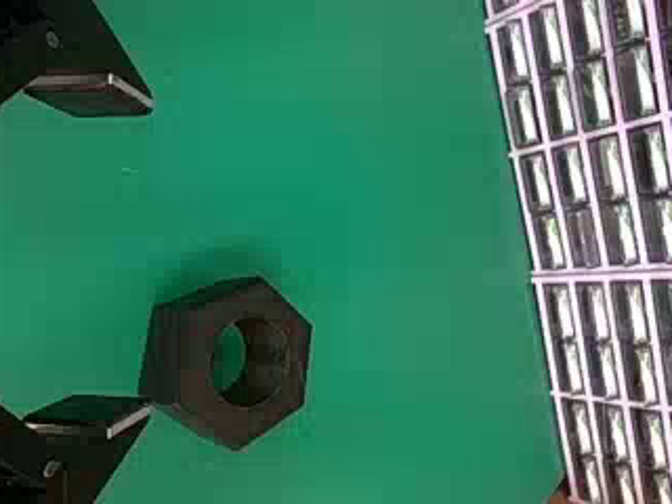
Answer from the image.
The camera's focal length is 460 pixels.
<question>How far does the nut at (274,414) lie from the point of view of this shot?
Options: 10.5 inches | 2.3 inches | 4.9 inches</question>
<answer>10.5 inches</answer>
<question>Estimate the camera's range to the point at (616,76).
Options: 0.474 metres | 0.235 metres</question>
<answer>0.474 metres</answer>
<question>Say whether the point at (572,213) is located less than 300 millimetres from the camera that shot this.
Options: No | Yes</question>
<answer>No</answer>
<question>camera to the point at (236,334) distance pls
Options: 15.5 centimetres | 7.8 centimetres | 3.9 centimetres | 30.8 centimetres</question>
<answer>30.8 centimetres</answer>
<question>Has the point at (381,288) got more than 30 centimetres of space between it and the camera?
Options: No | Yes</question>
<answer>Yes</answer>
